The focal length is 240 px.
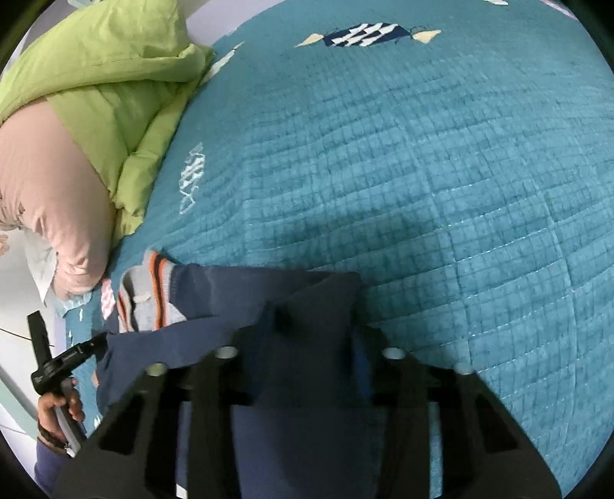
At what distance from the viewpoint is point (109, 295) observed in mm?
289

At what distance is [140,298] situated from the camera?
0.22m

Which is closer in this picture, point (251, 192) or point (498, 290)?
point (498, 290)

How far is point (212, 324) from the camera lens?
145 millimetres

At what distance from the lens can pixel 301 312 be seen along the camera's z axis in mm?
111

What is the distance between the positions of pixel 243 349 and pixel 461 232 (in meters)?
0.11

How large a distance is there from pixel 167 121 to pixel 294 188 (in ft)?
1.01

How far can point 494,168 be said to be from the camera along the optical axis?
0.09 metres

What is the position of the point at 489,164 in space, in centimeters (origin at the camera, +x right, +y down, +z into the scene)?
(9.8, -4.6, 9.3)

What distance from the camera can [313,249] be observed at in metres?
0.13

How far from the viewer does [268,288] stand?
13.3cm

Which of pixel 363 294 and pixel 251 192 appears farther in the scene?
pixel 251 192

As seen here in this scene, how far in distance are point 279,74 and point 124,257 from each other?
32.5 centimetres

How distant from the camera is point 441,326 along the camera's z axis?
90mm

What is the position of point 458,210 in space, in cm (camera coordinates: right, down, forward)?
(7.5, -2.0, 9.8)

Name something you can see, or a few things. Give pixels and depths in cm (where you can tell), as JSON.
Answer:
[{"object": "teal quilted bedspread", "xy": [421, 173], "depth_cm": 11.2}, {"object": "lime green quilt", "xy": [115, 88]}]

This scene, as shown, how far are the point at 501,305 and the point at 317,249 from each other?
101mm

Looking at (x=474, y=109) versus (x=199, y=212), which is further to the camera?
(x=199, y=212)
